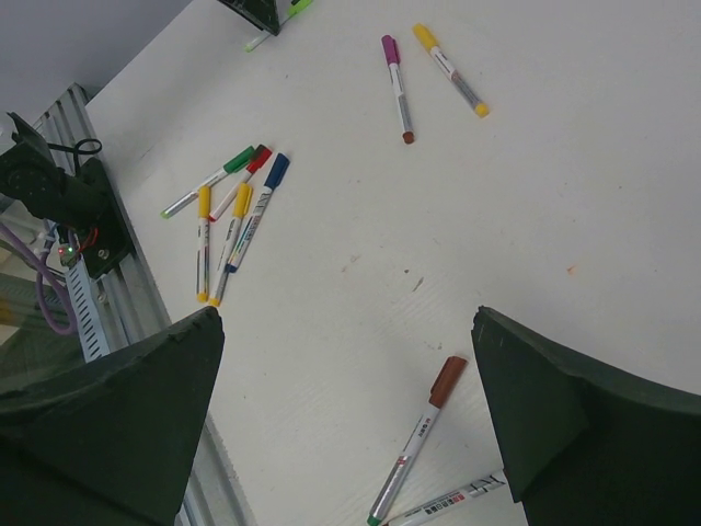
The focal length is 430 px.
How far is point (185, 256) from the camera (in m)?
0.49
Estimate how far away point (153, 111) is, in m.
0.61
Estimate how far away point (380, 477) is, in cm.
32.8
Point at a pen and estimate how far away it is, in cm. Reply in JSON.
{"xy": [427, 38], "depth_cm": 43.7}
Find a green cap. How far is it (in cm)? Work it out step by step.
Position in the image: (242, 159)
Edges: (226, 172), (254, 150)
Apparent size = sqrt((254 - 226)**2 + (172 - 150)**2) = 36 px
Physical size ~ 4.2 cm
Distance = focal length * physical size / apparent size = 430 * 4.2 / 36 = 50.2 cm
